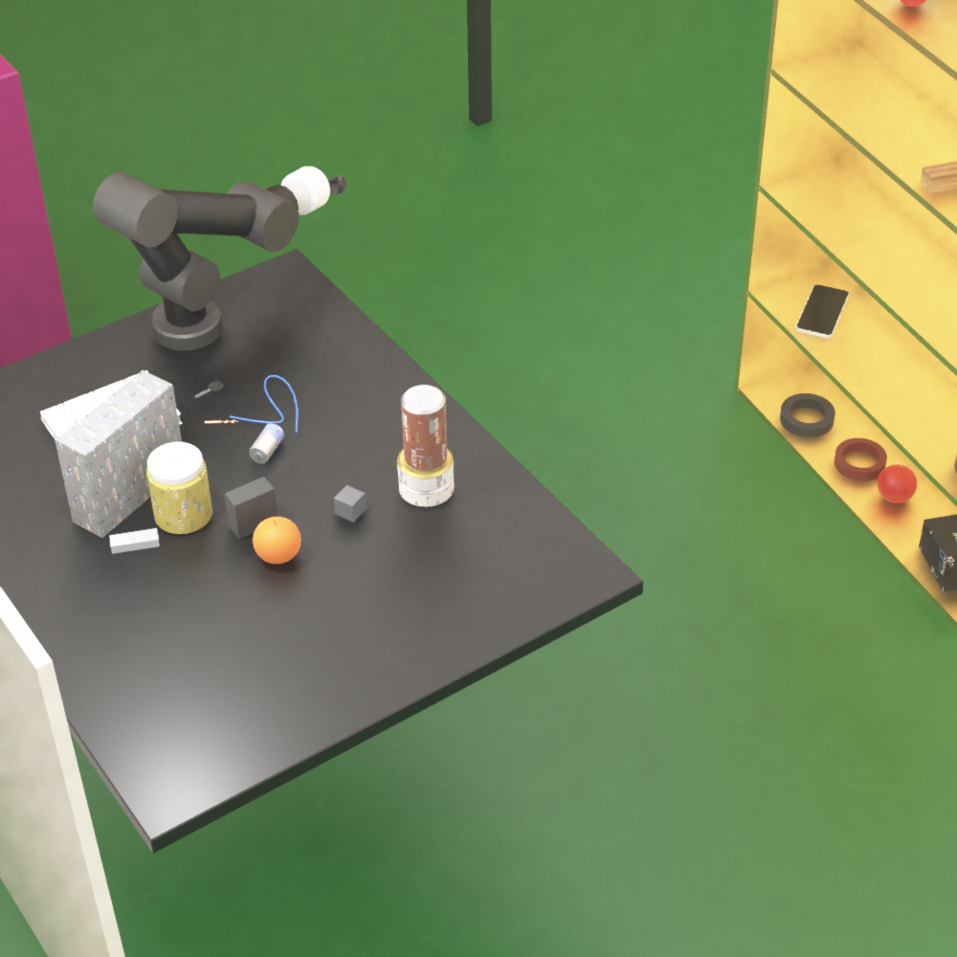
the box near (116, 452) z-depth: 9.5 ft.
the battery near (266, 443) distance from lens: 10.1 ft.
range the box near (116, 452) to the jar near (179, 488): 0.4 ft.
